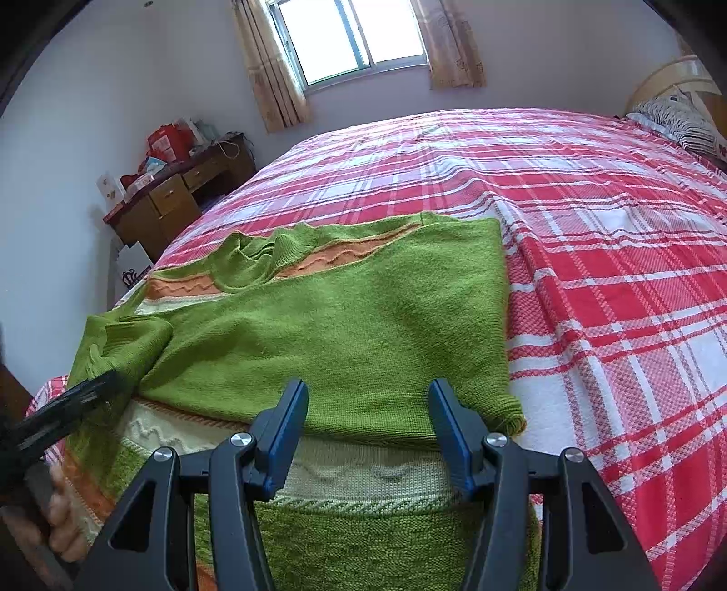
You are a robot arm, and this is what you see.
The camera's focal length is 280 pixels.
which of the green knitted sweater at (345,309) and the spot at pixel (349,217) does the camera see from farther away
The more distant is the spot at pixel (349,217).
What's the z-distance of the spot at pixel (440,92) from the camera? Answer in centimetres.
I'd say 141.3 centimetres.
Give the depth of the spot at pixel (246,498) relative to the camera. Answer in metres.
0.054 metres.
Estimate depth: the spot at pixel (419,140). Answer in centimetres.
48.8 centimetres from the camera.
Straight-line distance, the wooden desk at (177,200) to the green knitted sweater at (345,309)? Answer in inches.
It's about 66.3 inches.
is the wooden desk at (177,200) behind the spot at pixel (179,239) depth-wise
Yes
